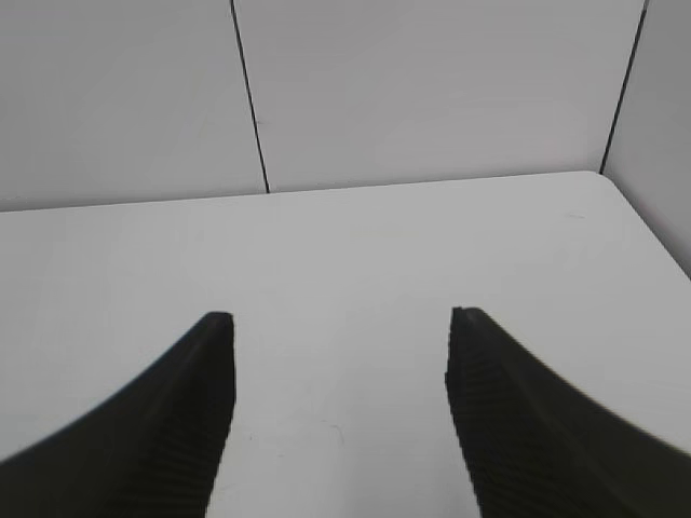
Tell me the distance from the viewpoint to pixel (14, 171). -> Roughly 0.594 meters.
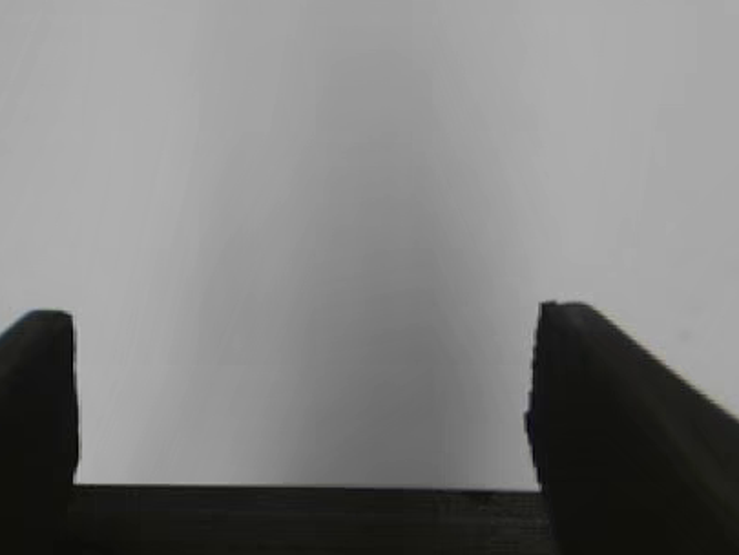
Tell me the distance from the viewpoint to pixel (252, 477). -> Roughly 0.313 meters.
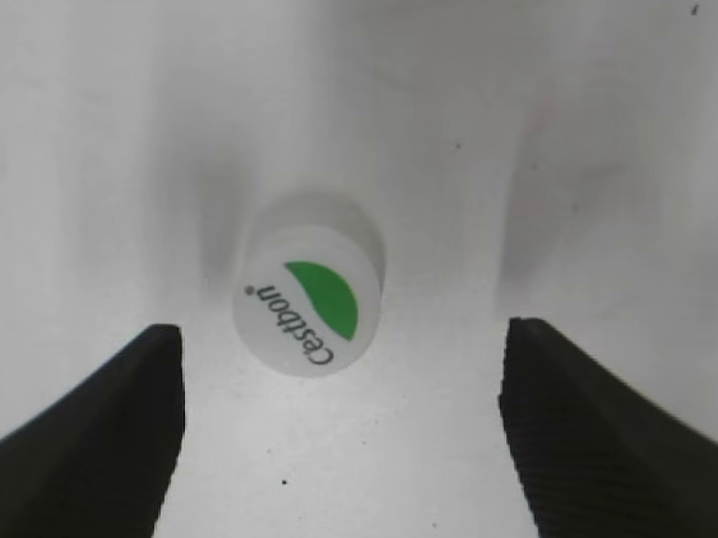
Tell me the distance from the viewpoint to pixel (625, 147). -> Roughly 0.126 meters.
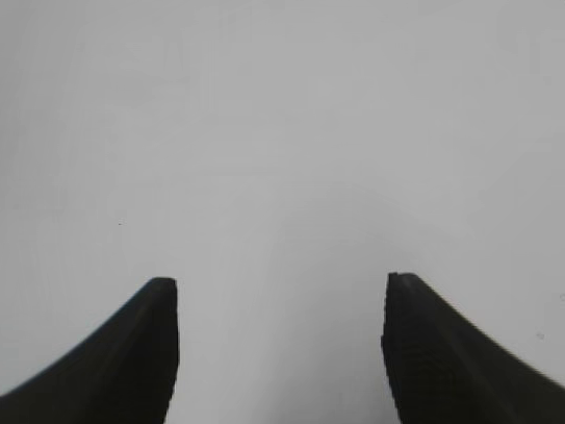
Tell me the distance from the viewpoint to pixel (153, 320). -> Roughly 0.100 meters.
